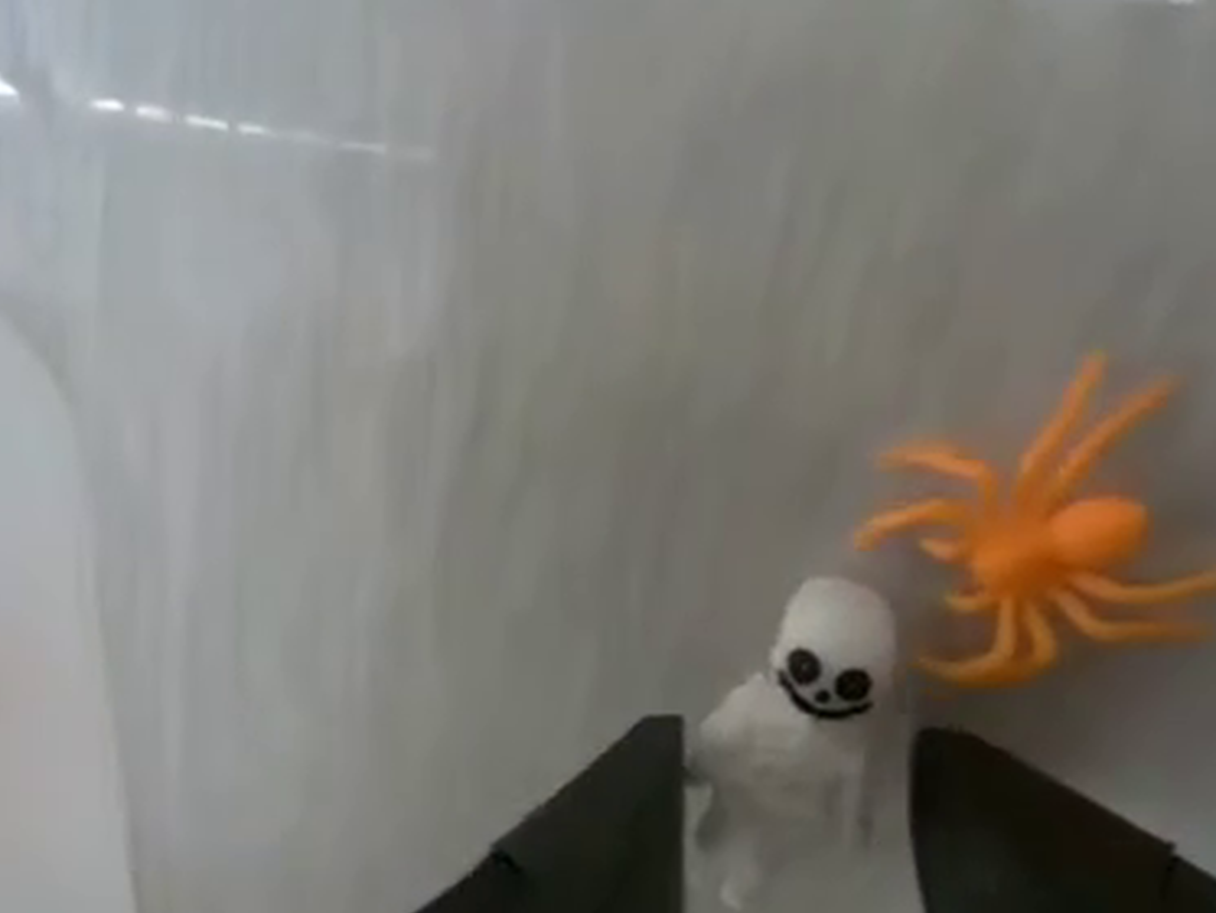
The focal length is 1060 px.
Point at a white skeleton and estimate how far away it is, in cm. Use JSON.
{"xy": [780, 748], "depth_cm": 10.6}
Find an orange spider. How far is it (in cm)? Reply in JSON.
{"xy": [1041, 542], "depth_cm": 10.0}
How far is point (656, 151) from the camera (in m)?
0.10
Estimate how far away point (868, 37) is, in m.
0.09
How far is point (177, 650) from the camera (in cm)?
13.1
